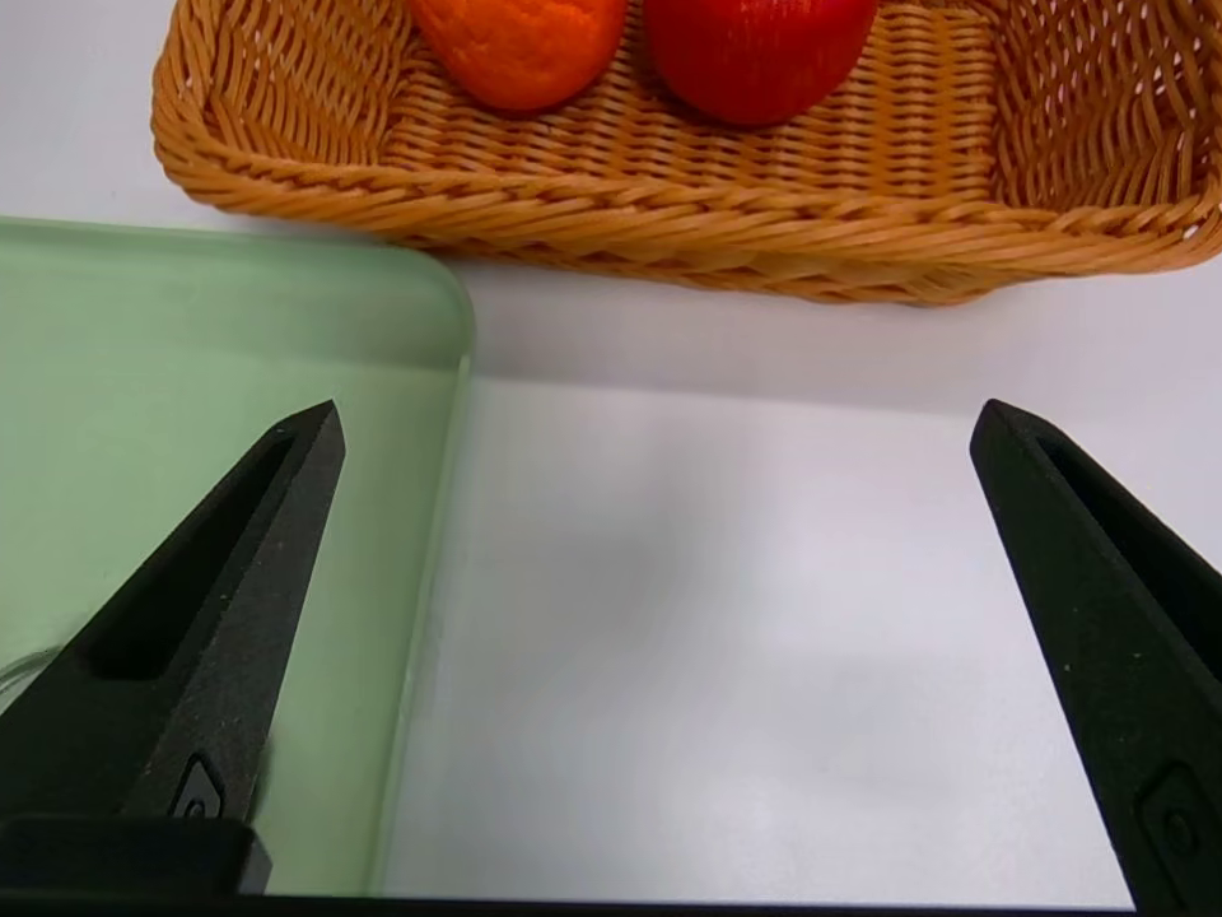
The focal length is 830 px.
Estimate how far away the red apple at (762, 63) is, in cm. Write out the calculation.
Physical size ≈ 6.5 cm
Endpoints: (654, 63), (854, 63)
Apparent size = 854 - 654 = 200 px
Distance = focal length · physical size / apparent size = 830 · 6.5 / 200 = 27.0 cm
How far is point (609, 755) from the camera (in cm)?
25.4
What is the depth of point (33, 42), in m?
0.357
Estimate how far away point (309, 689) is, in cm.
26.4
